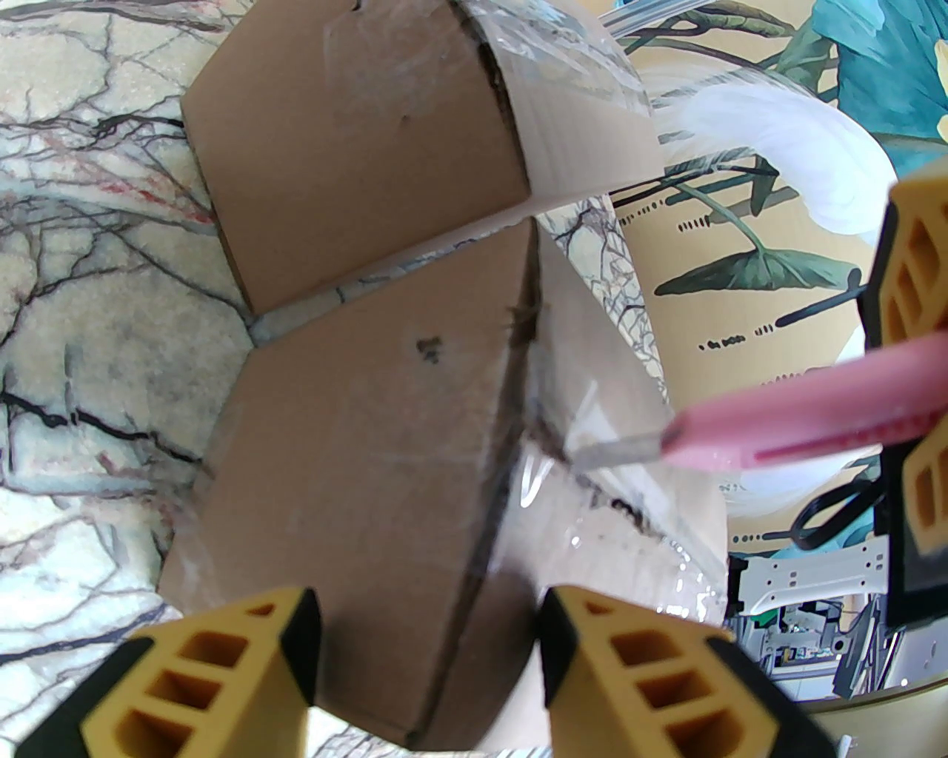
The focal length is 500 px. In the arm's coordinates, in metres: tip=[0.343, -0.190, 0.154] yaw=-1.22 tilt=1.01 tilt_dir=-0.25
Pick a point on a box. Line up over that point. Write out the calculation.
Box: pixel (369, 444)
Spot straight below the gripper: (405, 591)
Gap right in the picture ≈ 0.009 m (measured in the arm's xy plane; from this camera angle, the point appears left of the landing spot)
Gap up in the picture ≈ 0.034 m
Picture right, in the arm's axes = (cos(yaw), sin(yaw)) = (cos(-1.22), sin(-1.22)) = (0.344, -0.939)
Picture up, in the arm's axes = (-sin(yaw), cos(yaw)) = (0.939, 0.344)
Move = gap right · picture right + gap up · picture up = 0.009 · (0.344, -0.939) + 0.034 · (0.939, 0.344) = (0.035, 0.003) m
Target = tip + move = (0.343, -0.190) + (0.035, 0.003) = (0.378, -0.187) m
Length of the move = √(0.035² + 0.003²) = 0.035 m
Lined up before moving (within 0.02 m)? 0.035 ≥ 0.02, so no
